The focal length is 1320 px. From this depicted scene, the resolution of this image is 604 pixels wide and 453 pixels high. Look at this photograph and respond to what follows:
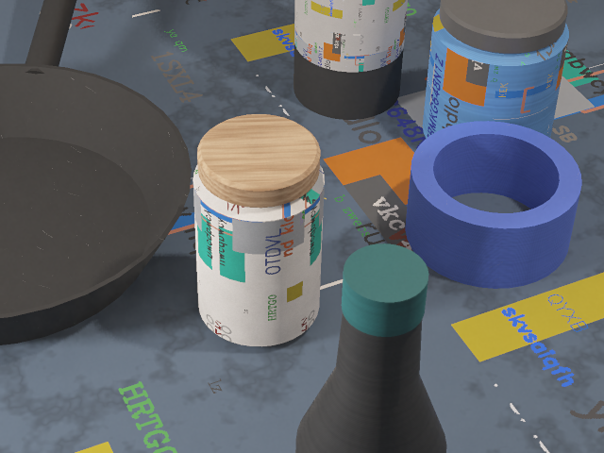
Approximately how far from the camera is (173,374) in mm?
735

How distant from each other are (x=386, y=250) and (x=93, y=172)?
42.4 centimetres

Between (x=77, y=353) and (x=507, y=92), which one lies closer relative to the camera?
(x=77, y=353)

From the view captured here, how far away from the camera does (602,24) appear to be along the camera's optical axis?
101.3 centimetres

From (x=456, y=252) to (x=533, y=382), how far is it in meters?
0.093

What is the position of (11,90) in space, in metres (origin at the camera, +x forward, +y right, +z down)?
(0.880, -0.193, -0.091)

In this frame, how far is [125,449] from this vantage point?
695 mm

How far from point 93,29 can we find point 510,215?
383mm

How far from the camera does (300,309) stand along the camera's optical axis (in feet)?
2.420

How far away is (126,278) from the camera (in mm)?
749

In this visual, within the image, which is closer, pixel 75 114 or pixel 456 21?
pixel 456 21

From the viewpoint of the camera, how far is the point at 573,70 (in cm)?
96.6

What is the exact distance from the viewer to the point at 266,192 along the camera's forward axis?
674 millimetres

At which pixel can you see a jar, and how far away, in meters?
(495, 63), 0.814 meters

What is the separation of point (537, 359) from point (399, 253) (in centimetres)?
30.2

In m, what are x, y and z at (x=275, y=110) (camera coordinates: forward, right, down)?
(0.921, -0.019, -0.080)

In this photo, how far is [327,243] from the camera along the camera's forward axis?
81.9cm

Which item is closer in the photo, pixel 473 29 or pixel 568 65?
pixel 473 29
